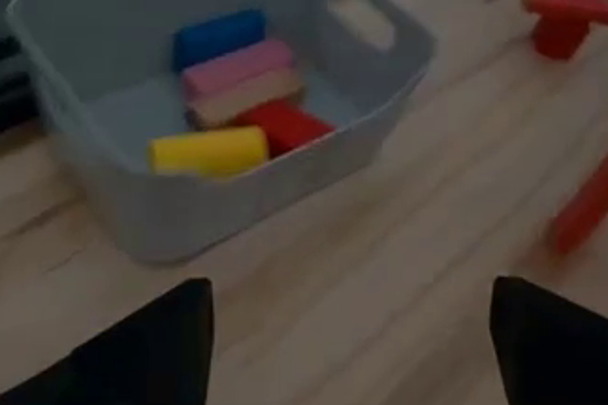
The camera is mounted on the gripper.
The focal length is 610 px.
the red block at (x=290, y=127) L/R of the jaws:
left
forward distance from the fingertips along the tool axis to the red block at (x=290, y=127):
0.24m
